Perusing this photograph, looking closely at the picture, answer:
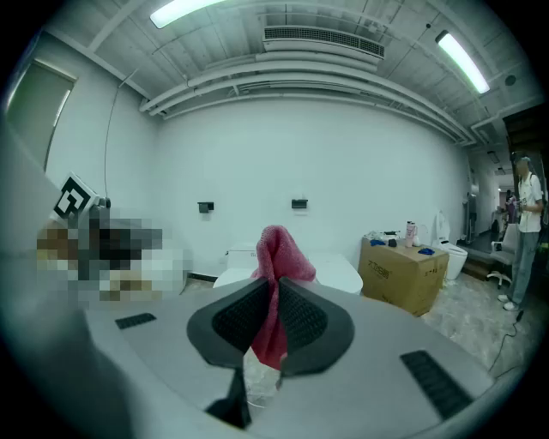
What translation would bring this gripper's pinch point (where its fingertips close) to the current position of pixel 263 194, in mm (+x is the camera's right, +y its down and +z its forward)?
(-135, -321, 1329)

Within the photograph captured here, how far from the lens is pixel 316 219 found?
1427 millimetres

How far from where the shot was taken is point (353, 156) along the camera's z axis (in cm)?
133.0

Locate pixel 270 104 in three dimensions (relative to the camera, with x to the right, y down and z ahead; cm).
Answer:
(-7.3, -144.6, 133.1)

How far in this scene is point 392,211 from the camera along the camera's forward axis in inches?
53.21

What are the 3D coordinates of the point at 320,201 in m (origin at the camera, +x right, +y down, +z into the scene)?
(0.494, -0.181, 1.406)

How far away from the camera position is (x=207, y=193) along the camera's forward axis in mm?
1472

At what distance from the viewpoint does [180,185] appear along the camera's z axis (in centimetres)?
148.0

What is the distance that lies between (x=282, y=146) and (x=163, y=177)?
5.661 feet

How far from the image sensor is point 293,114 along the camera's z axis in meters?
1.33

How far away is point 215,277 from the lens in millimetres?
1572

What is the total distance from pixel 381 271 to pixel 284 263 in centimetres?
142.1

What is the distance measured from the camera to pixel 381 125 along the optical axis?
125.8 centimetres

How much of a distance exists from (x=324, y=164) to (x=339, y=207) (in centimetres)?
51.8

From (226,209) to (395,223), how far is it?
7.151 ft

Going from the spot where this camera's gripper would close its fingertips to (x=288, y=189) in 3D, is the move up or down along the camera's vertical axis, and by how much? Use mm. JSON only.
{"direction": "up", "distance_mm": 366}

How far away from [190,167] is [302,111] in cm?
158.9

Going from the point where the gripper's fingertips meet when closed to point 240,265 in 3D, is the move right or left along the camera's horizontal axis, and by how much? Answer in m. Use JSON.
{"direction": "left", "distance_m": 0.338}

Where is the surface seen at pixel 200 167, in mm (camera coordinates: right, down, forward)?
(-964, -640, 1445)

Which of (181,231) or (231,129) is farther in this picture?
(181,231)

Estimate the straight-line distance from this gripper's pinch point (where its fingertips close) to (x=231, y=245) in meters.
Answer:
1.54

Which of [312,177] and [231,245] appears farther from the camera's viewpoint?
[231,245]

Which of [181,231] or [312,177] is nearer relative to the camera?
[312,177]

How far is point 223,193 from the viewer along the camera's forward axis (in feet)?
4.79

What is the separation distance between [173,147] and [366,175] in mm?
2616
